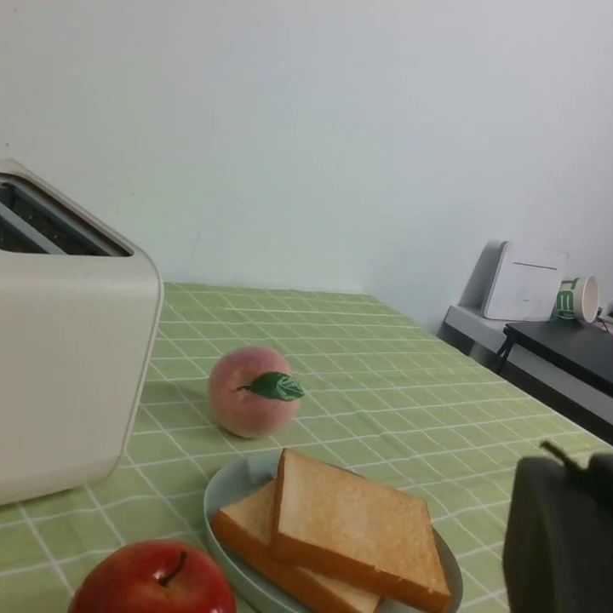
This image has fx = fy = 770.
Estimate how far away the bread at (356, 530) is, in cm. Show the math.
Physical span ~ 11.8 cm
Opposite edges: (275, 502), (438, 558)
Apparent span = sqrt((438 - 275)**2 + (558 - 502)**2) = 172 px
Distance = focal length * physical span / apparent span = 770 * 11.8 / 172 = 52.8 cm
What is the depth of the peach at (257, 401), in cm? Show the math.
Physical span ~ 7.4 cm
Opposite edges: (232, 352), (273, 431)
Apparent span = sqrt((273 - 232)**2 + (431 - 352)**2) = 89 px
Distance = focal length * physical span / apparent span = 770 * 7.4 / 89 = 64.0 cm
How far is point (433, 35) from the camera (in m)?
1.049
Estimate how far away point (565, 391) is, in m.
1.281
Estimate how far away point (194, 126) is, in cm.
88.1
